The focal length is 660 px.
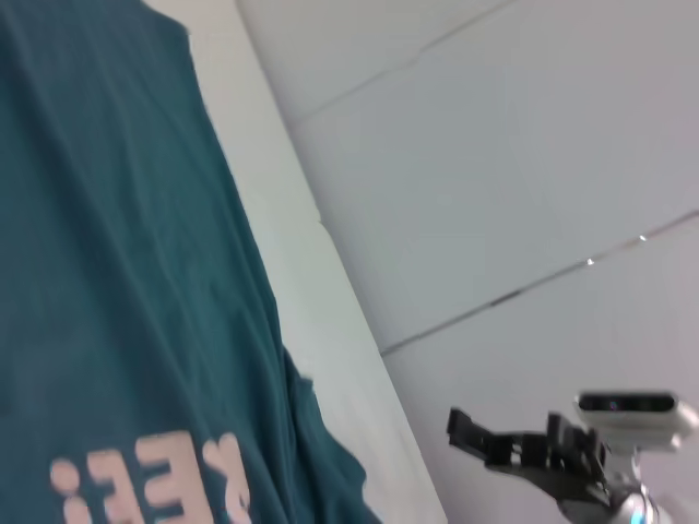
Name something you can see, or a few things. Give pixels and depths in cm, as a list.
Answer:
- shirt [110, 274]: 36.2 cm

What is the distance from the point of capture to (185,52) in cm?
66.8

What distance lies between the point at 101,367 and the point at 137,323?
0.035 meters

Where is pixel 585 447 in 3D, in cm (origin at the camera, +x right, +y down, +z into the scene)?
(17.1, 12.7, 47.3)

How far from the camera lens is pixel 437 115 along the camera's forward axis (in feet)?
3.115

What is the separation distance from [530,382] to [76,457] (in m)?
0.683

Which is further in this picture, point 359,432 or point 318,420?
point 359,432

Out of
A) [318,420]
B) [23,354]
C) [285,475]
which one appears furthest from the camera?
[318,420]

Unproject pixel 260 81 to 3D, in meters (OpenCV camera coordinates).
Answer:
(-0.122, -0.274, 0.986)

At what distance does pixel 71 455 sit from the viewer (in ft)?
0.933

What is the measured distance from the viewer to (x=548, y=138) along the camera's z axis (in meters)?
0.896

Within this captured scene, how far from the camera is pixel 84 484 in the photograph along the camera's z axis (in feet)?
0.930

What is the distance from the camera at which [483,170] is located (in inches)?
36.12

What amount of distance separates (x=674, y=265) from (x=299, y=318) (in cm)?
48.8

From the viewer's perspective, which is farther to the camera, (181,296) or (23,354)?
(181,296)

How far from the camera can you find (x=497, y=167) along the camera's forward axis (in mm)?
912

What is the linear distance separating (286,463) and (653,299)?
581 mm

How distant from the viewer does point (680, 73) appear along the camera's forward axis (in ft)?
2.808
